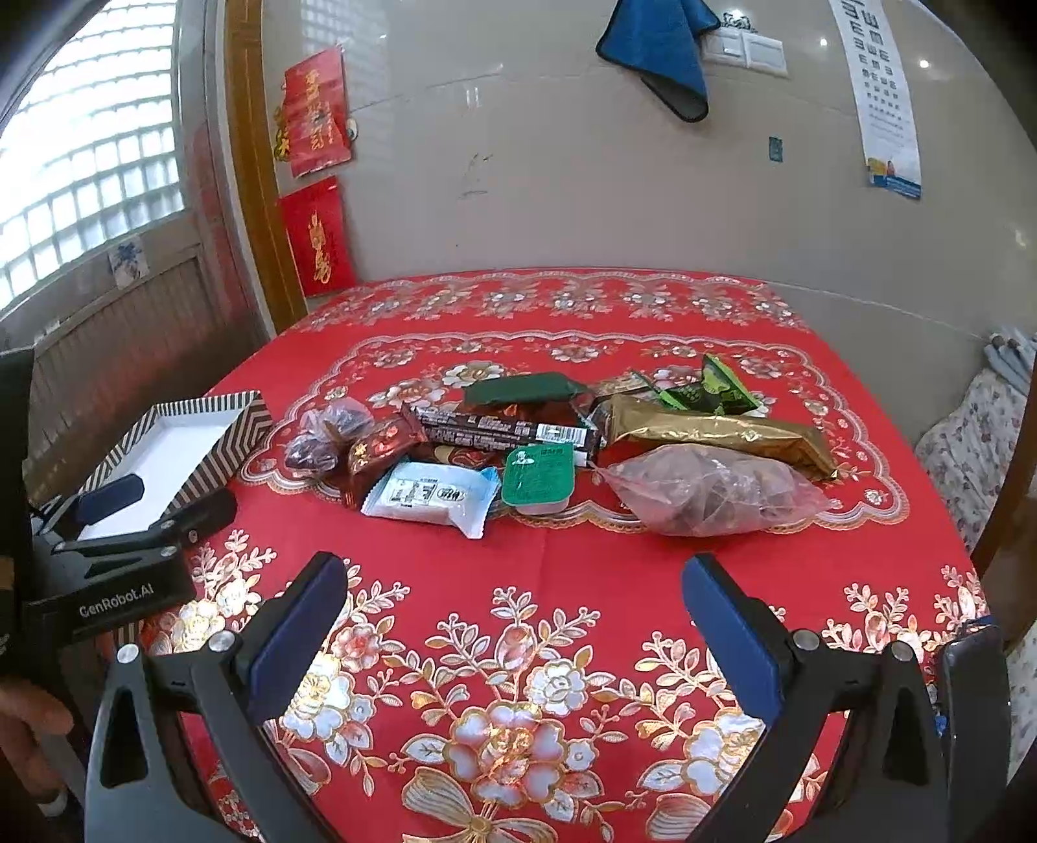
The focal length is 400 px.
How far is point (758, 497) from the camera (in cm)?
18.4
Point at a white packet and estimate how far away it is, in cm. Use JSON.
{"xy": [430, 493], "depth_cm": 23.4}
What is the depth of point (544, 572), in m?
0.208
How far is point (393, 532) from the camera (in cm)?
23.9
